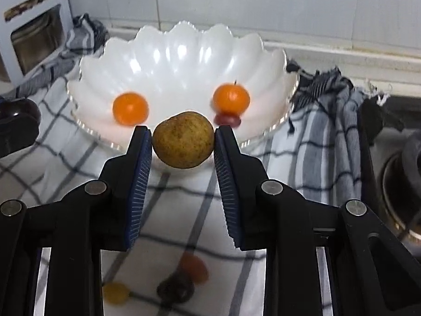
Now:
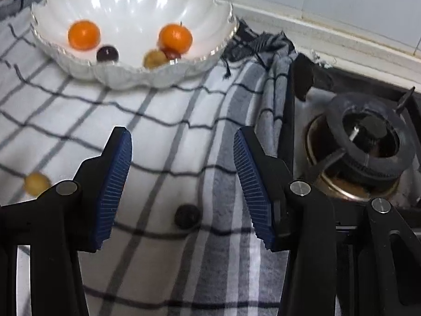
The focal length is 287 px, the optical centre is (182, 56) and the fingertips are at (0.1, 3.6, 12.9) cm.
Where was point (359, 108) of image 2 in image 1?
out of view
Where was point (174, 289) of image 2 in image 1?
out of view
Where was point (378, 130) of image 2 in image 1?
out of view
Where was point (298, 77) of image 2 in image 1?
[368, 125]
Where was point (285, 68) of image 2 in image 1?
[353, 117]
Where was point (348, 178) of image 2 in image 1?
out of view
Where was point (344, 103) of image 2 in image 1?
[415, 146]
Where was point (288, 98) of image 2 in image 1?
[363, 154]
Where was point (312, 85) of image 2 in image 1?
[381, 129]
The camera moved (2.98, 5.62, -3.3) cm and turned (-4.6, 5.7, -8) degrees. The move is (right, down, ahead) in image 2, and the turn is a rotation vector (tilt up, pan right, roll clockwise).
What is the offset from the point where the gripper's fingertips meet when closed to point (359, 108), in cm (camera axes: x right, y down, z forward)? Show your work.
Match in image 1: out of view, so can't triangulate
Depth by eye ~ 28.5 cm
Right of the camera ~ 20.8 cm
Down from the camera ~ 6.2 cm
From the fingertips = (right, down, depth) - fingertips = (20.8, 6.2, 28.5) - (0.1, 3.6, 12.9) = (20.7, 2.6, 15.6) cm
Between the fingers? no
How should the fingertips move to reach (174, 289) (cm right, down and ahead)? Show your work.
Match in image 1: out of view, so can't triangulate
Depth by eye ~ 14.9 cm
Right of the camera ~ -0.5 cm
Down from the camera ~ 16.1 cm
From the fingertips = (right, down, depth) - fingertips = (-0.5, 16.1, 14.9) - (0.1, 3.6, 12.9) = (-0.6, 12.5, 2.0) cm
Between the fingers? no
